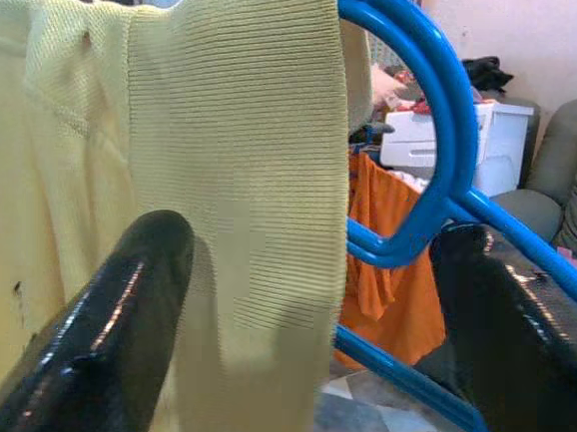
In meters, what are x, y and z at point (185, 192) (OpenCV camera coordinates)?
(-0.030, -0.007, 0.115)

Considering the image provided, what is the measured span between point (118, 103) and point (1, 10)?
68 mm

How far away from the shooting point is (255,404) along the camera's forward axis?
11.5 cm

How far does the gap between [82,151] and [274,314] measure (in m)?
0.079

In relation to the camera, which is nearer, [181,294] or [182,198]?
[181,294]

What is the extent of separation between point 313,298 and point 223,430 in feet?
0.185

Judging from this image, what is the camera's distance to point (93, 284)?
6.9 centimetres

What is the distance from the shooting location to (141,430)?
7.0cm

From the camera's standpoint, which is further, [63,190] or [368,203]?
[368,203]

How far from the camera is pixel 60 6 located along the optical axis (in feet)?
0.405

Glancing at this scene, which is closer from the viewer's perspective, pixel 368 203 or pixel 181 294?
pixel 181 294

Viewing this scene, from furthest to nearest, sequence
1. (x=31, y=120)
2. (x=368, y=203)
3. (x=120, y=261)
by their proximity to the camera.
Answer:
(x=368, y=203)
(x=31, y=120)
(x=120, y=261)

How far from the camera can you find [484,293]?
76 mm

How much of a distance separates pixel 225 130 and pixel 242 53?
1.9 cm

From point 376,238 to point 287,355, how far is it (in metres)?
0.041

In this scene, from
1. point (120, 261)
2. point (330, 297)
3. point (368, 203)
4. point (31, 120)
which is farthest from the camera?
point (368, 203)

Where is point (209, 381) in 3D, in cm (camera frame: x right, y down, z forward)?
(-2.4, 5.0, 12.0)

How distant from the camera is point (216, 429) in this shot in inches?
4.84

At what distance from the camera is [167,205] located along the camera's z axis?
0.388ft

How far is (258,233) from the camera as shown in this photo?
10.4 centimetres

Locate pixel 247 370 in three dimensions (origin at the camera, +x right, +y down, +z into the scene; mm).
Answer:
(-12, 44, 114)

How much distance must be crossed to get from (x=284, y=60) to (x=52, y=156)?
0.083 meters

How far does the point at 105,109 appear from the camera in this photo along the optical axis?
0.123m
